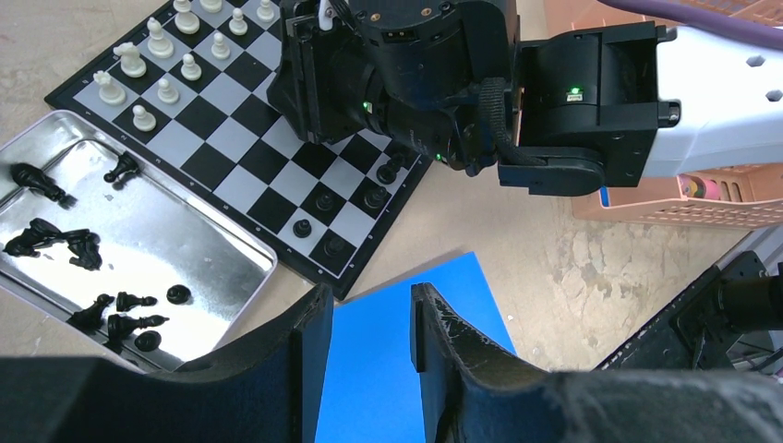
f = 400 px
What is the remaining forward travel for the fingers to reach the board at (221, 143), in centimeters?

approx. 20.0 centimeters

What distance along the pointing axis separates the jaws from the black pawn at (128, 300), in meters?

approx. 0.076 meters

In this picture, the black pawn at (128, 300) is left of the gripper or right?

left

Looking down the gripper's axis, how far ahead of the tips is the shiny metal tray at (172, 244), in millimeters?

approx. 123 millimeters

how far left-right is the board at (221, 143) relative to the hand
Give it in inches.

left: 5.7 inches

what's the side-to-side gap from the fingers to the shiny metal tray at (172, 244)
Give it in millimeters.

left: 175 millimeters

